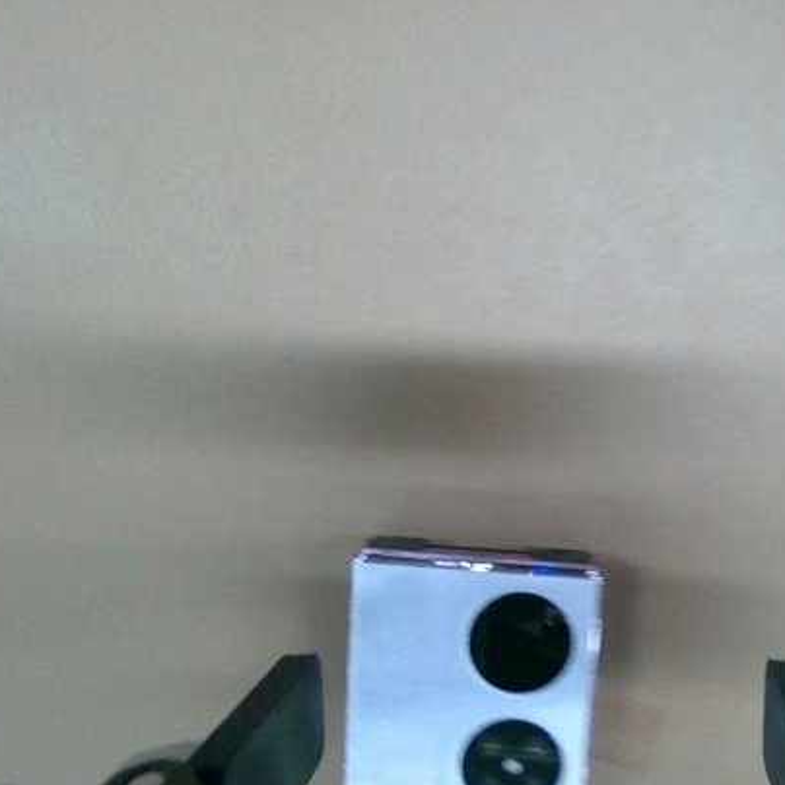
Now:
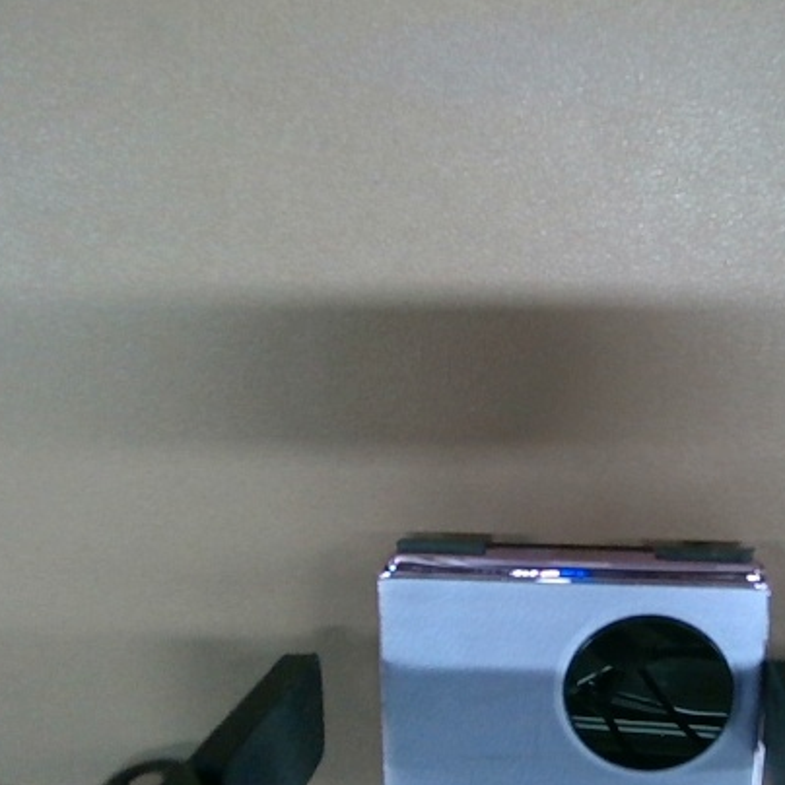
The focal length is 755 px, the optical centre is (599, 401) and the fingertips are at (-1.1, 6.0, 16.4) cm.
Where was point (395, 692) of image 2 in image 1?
[358, 638]
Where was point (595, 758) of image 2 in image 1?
[485, 684]
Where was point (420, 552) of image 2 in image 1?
[382, 547]
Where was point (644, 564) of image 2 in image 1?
[522, 561]
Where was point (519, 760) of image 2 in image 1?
[436, 685]
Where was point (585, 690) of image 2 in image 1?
[480, 639]
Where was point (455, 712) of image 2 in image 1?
[397, 651]
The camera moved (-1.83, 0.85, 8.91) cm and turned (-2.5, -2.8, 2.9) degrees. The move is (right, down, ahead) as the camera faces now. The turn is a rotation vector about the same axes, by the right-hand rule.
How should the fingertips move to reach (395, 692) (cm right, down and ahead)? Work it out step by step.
In image 1: (358, 638)
Lens distortion: small
Corrected for the turn = (358, 638) rotated by (2.5, 2.8, -2.9) degrees = (412, 610)
Disparity in y = 610 - 692 = -82 px
Pixels from centre = 610 - 401 = 209 px
Depth = (focal length * move down - pixels from centre * move ahead) / disparity = (755 * 0.85 - 209 * 8.91) / (-82) = (641.75 - 1862.19) / (-82) = -1220.44 / (-82) = 14.9 cm
Right of the camera = (x - centre x) * depth / focal length = (395 - 599) * 14.9 / 755 = -4.0 cm
Down from the camera = (y - centre y) * depth / focal length = (692 - 401) * 14.9 / 755 = 5.7 cm
From the fingertips = (right, down, depth) - fingertips = (-4.0, 5.7, 14.9) - (-1.1, 6.0, 16.4) = (-2.9, -0.3, -1.5) cm
Would the fingertips close on that exact spot? maybe
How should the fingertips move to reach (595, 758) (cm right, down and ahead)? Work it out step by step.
In image 1: (485, 684)
Lens distortion: small
Corrected for the turn = (485, 684) rotated by (2.5, 2.8, -2.9) degrees = (537, 650)
Disparity in y = 650 - 758 = -108 px
Pixels from centre = 650 - 401 = 249 px
Depth = (focal length * move down - pixels from centre * move ahead) / disparity = (755 * 0.85 - 249 * 8.91) / (-108) = (641.75 - 2218.59) / (-108) = -1576.84 / (-108) = 14.6 cm
Right of the camera = (x - centre x) * depth / focal length = (595 - 599) * 14.6 / 755 = -0.1 cm
Down from the camera = (y - centre y) * depth / focal length = (758 - 401) * 14.6 / 755 = 6.9 cm
From the fingertips = (right, down, depth) - fingertips = (-0.1, 6.9, 14.6) - (-1.1, 6.0, 16.4) = (1.0, 0.9, -1.8) cm
Would the fingertips close on that exact spot? yes
